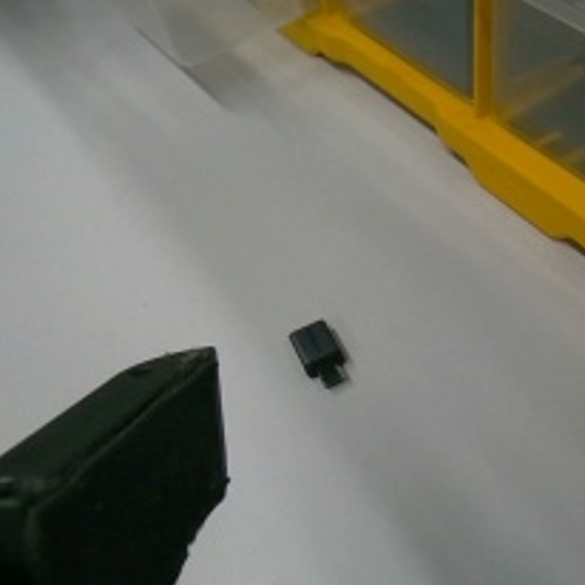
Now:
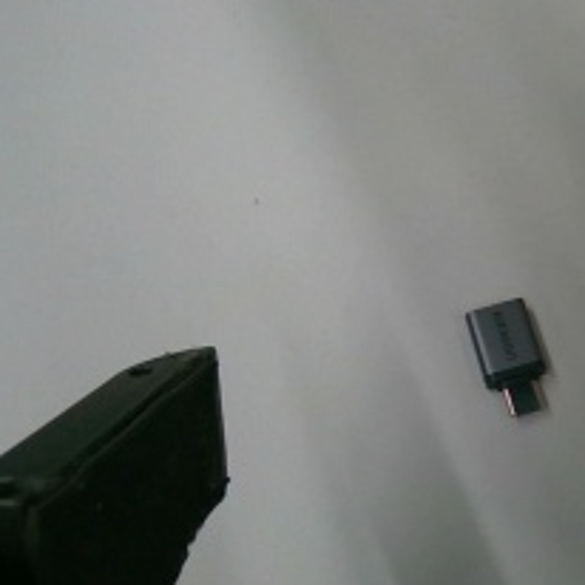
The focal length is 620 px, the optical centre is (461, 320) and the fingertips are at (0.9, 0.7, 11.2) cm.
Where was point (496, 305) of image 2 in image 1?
[306, 326]
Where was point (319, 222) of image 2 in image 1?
[185, 308]
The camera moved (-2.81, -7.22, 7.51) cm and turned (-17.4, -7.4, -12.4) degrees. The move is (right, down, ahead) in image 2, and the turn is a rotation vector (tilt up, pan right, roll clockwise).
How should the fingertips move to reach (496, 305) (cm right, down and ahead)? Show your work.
Match in image 1: (306, 326)
Lens distortion: small
With the camera's turn undone = (306, 326) rotated by (17.4, 7.4, 12.4) degrees = (406, 109)
Shift in y = 109 − 305 = -196 px
Pixels from centre = 109 − 320 = -211 px
Depth = (focal length × move down − pixels from centre × move ahead) / shift = (620 × (-7.22) − (-211) × 7.51) / (-196) = (-4476.4 − (-1584.61)) / (-196) = -2891.79 / (-196) = 14.8 cm
Right of the camera = (x − centre x) × depth / focal length = (496 − 461) × 14.8 / 620 = 0.8 cm
Down from the camera = (y − centre y) × depth / focal length = (305 − 320) × 14.8 / 620 = -0.4 cm
Offset = (right, down, depth) − fingertips = (0.8, -0.4, 14.8) − (0.9, 0.7, 11.2) = (-0.1, -1.1, 3.6) cm
Between the fingers? no
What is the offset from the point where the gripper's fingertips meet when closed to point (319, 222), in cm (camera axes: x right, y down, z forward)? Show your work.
Match in image 1: (185, 308)
Lens distortion: small
With the camera's turn undone = (185, 308) rotated by (17.4, 7.4, 12.4) degrees = (291, 66)
Shift in y = 66 − 222 = -156 px
Pixels from centre = 66 − 320 = -254 px
Depth = (focal length × move down − pixels from centre × move ahead) / shift = (620 × (-7.22) − (-254) × 7.51) / (-156) = (-4476.4 − (-1907.54)) / (-156) = -2568.86 / (-156) = 16.5 cm
Right of the camera = (x − centre x) × depth / focal length = (319 − 461) × 16.5 / 620 = -3.8 cm
Down from the camera = (y − centre y) × depth / focal length = (222 − 320) × 16.5 / 620 = -2.6 cm
Offset = (right, down, depth) − fingertips = (-3.8, -2.6, 16.5) − (0.9, 0.7, 11.2) = (-4.7, -3.3, 5.3) cm
Between the fingers? no
